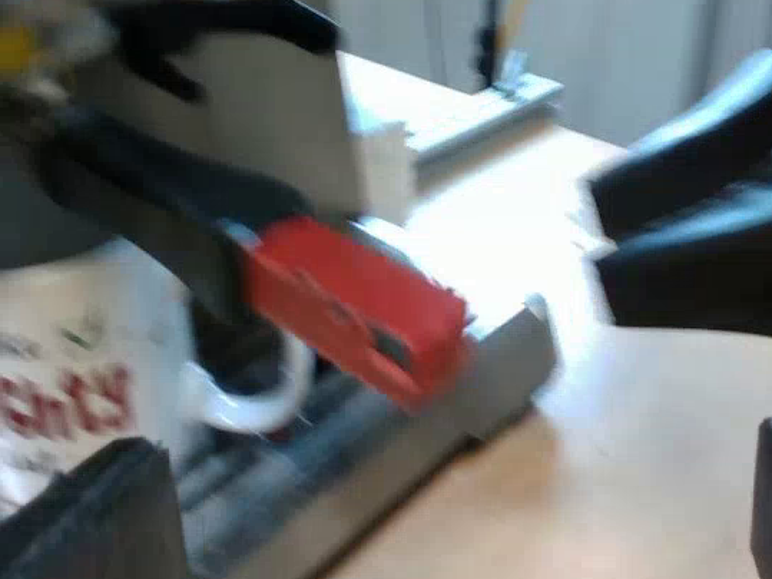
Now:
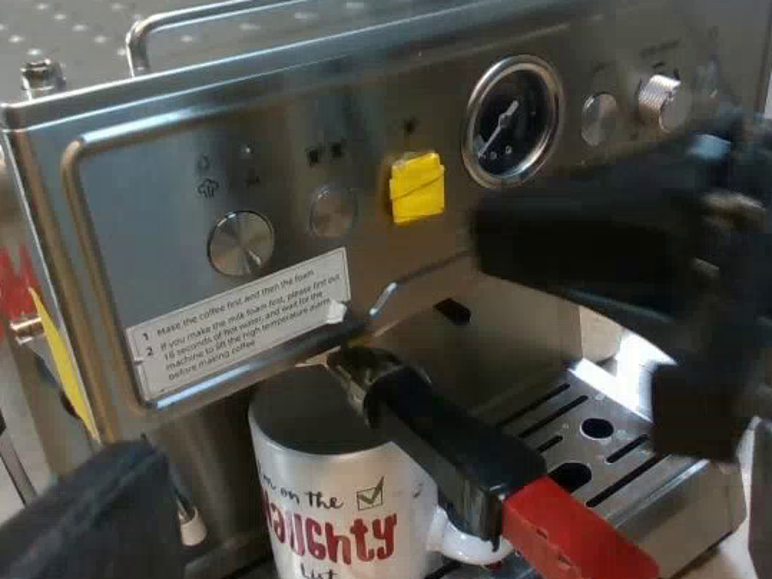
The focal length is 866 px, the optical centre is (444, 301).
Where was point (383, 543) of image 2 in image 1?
[117, 409]
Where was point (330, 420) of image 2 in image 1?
[18, 238]
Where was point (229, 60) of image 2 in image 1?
out of view
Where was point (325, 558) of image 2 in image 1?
[35, 435]
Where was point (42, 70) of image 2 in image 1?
out of view
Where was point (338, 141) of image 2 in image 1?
out of view
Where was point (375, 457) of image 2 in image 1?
[86, 278]
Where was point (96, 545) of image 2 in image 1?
on the gripper
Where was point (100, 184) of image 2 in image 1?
out of view
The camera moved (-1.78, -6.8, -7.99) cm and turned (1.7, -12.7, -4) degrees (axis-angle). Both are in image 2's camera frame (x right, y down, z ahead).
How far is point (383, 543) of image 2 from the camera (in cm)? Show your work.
Same point in image 1: (117, 409)
Lens distortion: small
Corrected for the turn = (117, 409) rotated by (-1.7, 12.7, 4) degrees = (314, 413)
Shift in y = 413 - 543 = -130 px
Pixels from centre = 413 - 301 = 112 px
Depth = (focal length * move down - pixels from centre * move ahead) / shift = (866 * (-6.8) - 112 * (-7.99)) / (-130) = (-5888.8 - (-894.88)) / (-130) = -4993.92 / (-130) = 38.4 cm
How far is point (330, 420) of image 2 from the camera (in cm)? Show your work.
Same point in image 1: (18, 238)
Lens distortion: small
Corrected for the turn = (18, 238) rotated by (-1.7, 12.7, 4) degrees = (241, 247)
Shift in y = 247 - 420 = -173 px
Pixels from centre = 247 - 301 = -54 px
Depth = (focal length * move down - pixels from centre * move ahead) / shift = (866 * (-6.8) - (-54) * (-7.99)) / (-173) = (-5888.8 - 431.46) / (-173) = -6320.26 / (-173) = 36.5 cm
